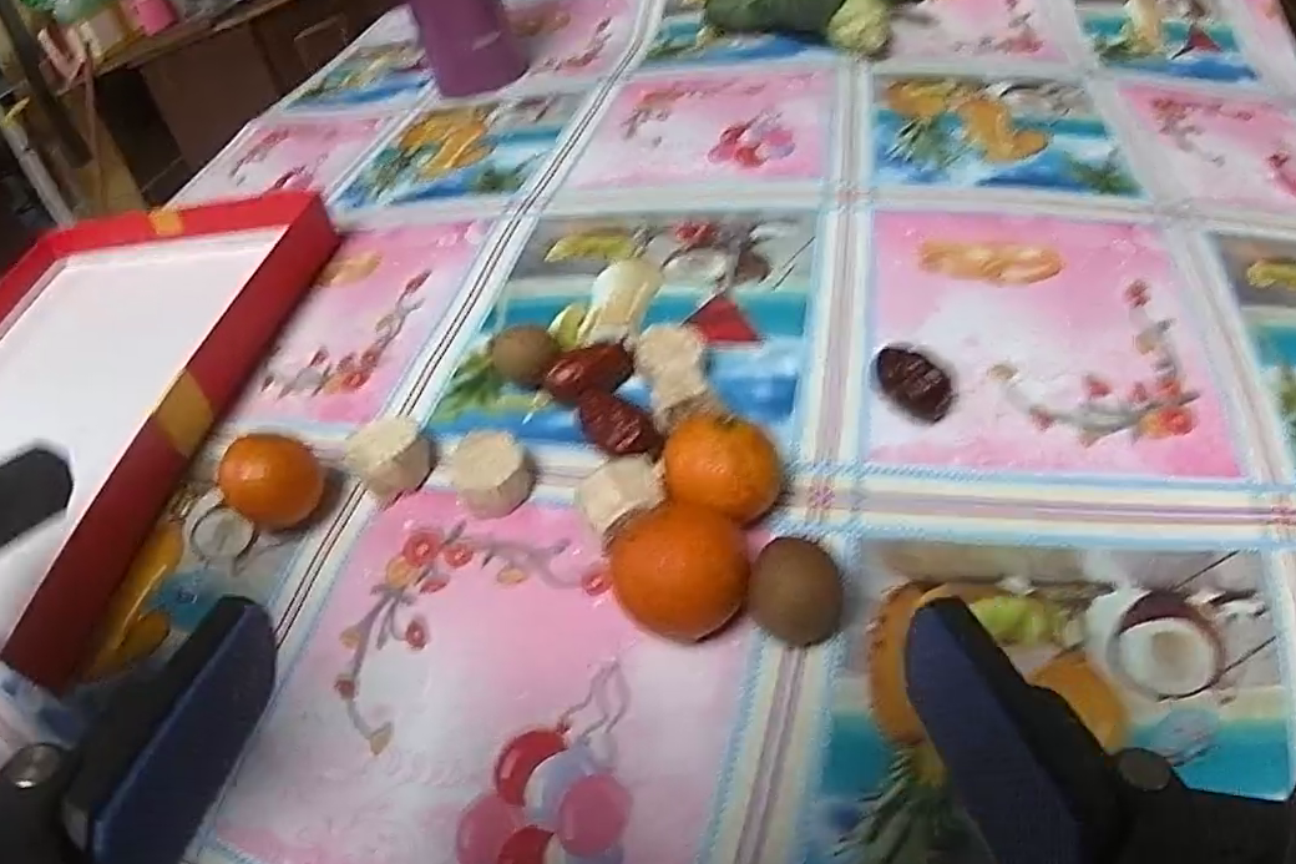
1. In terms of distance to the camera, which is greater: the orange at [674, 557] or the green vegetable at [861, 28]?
The green vegetable is further.
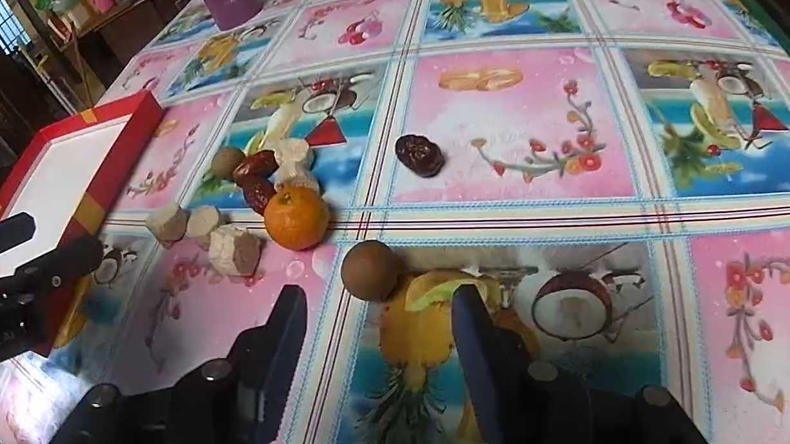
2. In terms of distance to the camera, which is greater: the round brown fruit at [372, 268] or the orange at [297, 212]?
The orange is further.
